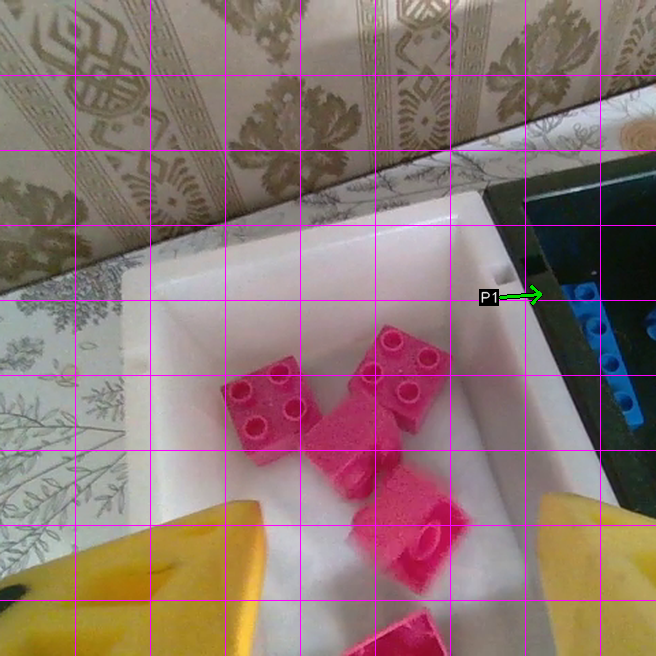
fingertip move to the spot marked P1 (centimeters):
right: 4.3, up: 1.1, forward: 8.0
